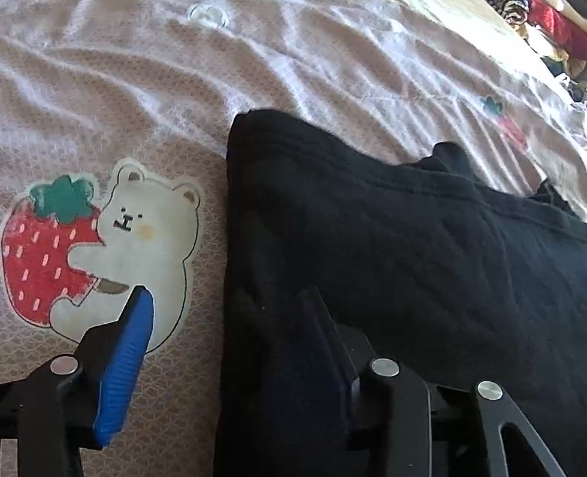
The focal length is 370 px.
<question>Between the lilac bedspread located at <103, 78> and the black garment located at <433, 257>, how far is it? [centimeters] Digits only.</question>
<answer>20.9</answer>
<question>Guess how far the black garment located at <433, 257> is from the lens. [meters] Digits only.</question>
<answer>0.162</answer>
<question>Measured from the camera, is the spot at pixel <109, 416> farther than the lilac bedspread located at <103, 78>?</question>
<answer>no</answer>
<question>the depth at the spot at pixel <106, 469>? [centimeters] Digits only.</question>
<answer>9.7</answer>
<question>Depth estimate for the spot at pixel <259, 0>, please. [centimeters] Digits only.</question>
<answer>27.4</answer>
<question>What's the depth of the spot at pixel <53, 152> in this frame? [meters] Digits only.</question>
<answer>0.152</answer>
